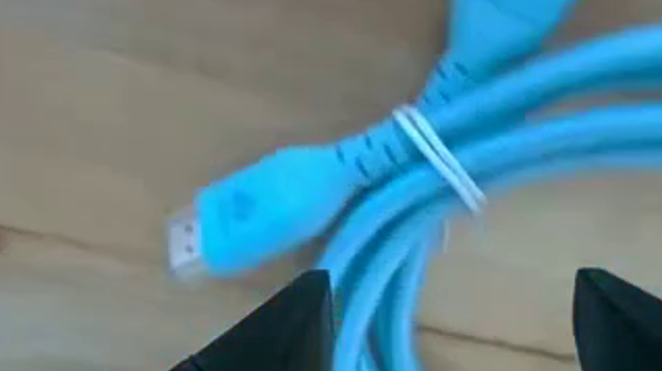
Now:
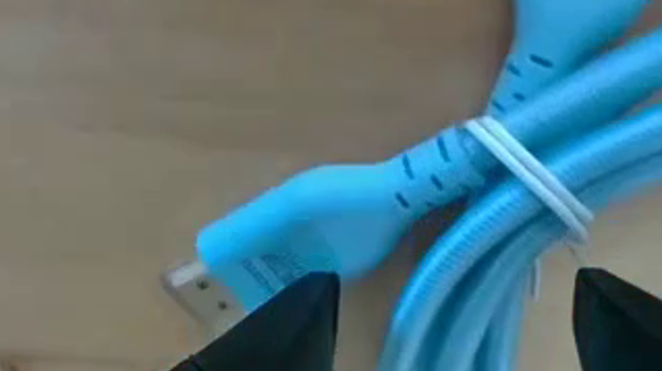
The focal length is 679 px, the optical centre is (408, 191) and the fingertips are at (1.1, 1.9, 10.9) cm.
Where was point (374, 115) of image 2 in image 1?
[330, 79]
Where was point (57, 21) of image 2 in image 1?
out of view
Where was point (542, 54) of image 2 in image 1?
[463, 64]
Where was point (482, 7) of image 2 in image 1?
[430, 5]
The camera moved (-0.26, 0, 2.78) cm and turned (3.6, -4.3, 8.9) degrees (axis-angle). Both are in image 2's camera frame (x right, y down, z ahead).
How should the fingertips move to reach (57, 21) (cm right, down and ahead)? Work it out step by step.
In image 1: out of view, so can't triangulate
Depth ≈ 10.0 cm
Right of the camera = (x - centre x) · depth / focal length = (57 - 408) · 10.0 / 679 = -5.2 cm
Down from the camera = (y - centre y) · depth / focal length = (21 - 191) · 10.0 / 679 = -2.5 cm
From the fingertips = (right, down, depth) - fingertips = (-5.2, -2.5, 10.0) - (1.1, 1.9, 10.9) = (-6.3, -4.4, -0.9) cm
Between the fingers? no
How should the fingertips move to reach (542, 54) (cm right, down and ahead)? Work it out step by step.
In image 1: (463, 64)
Lens distortion: small
Corrected for the turn = (463, 64) rotated by (-3.6, 4.3, -8.9) degrees = (497, 96)
Shift in x = 497 - 542 = -45 px
Pixels from centre = 497 - 408 = 89 px
Depth = (focal length · move right - pixels from centre · move ahead) / shift = (679 · (-0.26) - 89 · 2.78) / (-45) = (-176.54 - 247.42) / (-45) = -423.96 / (-45) = 9.4 cm
Right of the camera = (x - centre x) · depth / focal length = (542 - 408) · 9.4 / 679 = 1.9 cm
Down from the camera = (y - centre y) · depth / focal length = (54 - 191) · 9.4 / 679 = -1.9 cm
From the fingertips = (right, down, depth) - fingertips = (1.9, -1.9, 9.4) - (1.1, 1.9, 10.9) = (0.8, -3.8, -1.5) cm
Between the fingers? no
